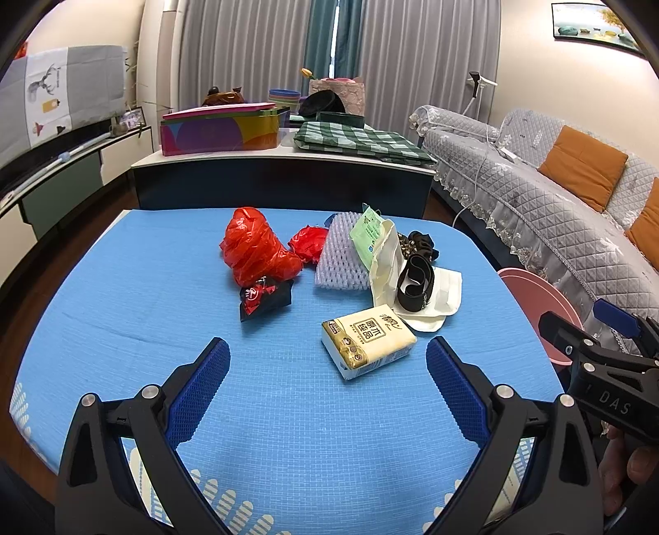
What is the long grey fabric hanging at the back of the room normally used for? Covering a window and blocking light
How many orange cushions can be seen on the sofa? Two orange cushions can be seen on the sofa.
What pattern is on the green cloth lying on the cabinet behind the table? It has a green and white checked pattern.
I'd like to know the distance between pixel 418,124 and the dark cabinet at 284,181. 159.6 cm.
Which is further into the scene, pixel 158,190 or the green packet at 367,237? Pixel 158,190.
